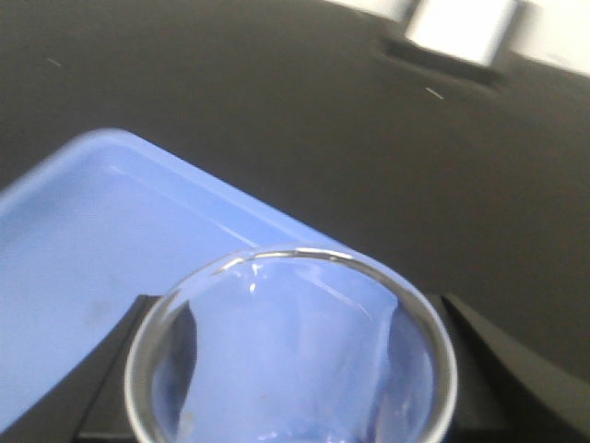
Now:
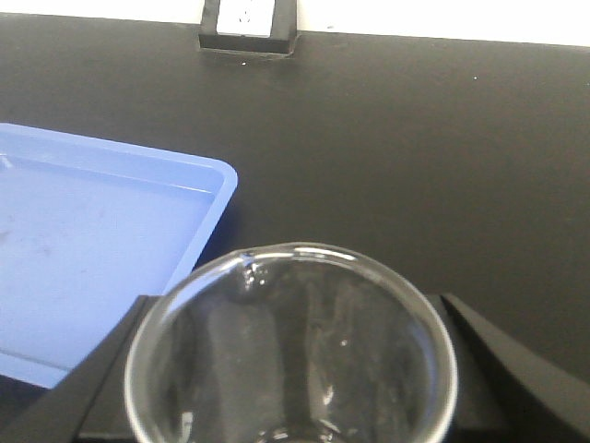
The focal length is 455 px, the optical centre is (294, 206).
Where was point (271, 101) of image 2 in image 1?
[467, 166]
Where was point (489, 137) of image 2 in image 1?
out of view
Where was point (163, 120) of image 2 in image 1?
[320, 163]
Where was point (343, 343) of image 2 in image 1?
moved
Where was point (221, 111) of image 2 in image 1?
[397, 167]
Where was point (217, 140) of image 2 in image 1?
[387, 218]
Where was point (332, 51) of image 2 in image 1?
[556, 98]
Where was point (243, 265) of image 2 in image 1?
moved
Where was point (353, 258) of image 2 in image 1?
moved
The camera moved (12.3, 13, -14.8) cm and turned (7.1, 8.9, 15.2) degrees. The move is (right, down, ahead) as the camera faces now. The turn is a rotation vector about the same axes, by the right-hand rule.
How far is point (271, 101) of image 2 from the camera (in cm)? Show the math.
Match in image 1: (467, 166)
Lens distortion: small
Corrected for the turn = (467, 166) rotated by (-7.1, -8.9, -15.2) degrees = (381, 190)
Parallax in x = 381 - 271 = 110 px
Pixels from centre = 381 - 294 = 87 px
Depth = (focal length · move right - pixels from centre · move ahead) / parallax = (455 · 12.3 - 87 · (-14.8)) / 110 = (5596.5 - (-1287.6)) / 110 = 6884.1 / 110 = 62.6 cm
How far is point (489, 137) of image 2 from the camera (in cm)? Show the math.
Match in image 1: out of view, so can't triangulate
Depth by eye ≈ 56.4 cm
